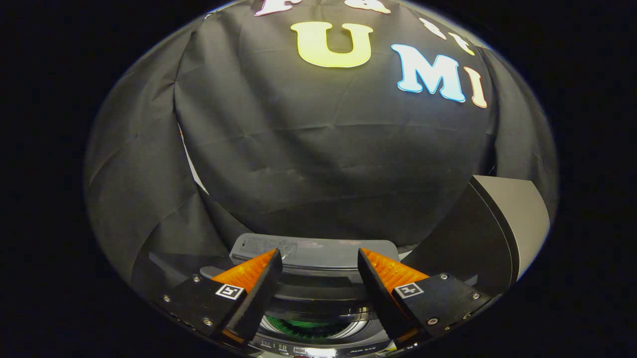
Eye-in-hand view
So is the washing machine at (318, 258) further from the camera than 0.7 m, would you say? no
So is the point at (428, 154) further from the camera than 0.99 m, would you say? no
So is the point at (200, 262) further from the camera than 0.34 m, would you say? yes
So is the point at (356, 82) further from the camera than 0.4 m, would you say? yes
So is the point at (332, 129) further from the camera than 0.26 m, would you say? yes
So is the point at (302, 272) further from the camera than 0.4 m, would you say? no
